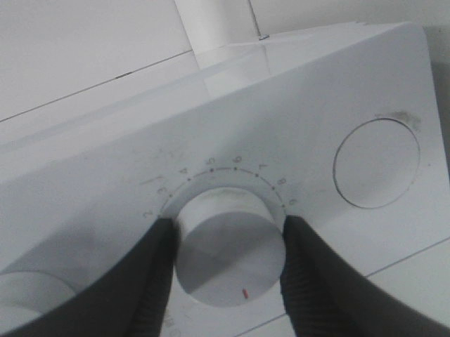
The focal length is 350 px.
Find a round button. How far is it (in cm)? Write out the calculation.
Location: (376, 163)
Opposite edges: (342, 197), (410, 130)
Span in the image = √((410 - 342)² + (197 - 130)²) = 95 px
Actual span ≈ 3.5 cm
Depth = focal length · actual span / span in the image = 350 · 3.5 / 95 = 12.9 cm
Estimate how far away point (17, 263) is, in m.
0.117
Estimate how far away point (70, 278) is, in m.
0.122
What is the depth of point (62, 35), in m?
0.500
